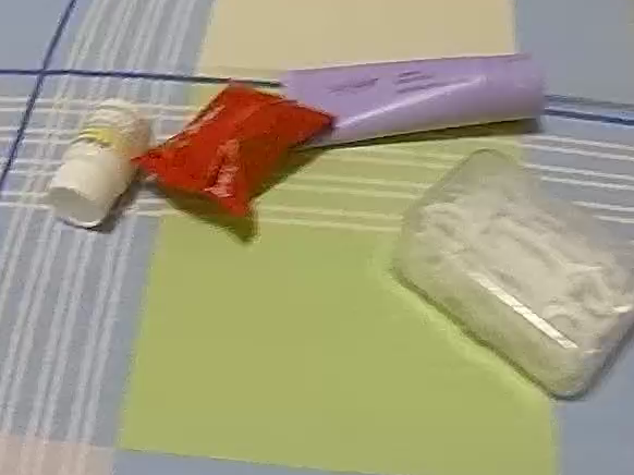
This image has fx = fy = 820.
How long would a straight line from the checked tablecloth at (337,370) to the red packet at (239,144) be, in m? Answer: Best guess: 0.091 m.
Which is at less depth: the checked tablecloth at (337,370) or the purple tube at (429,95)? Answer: The closer one is the checked tablecloth.
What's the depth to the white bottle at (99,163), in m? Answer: I'd say 0.294 m.
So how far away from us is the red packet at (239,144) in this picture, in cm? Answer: 29.7 cm.
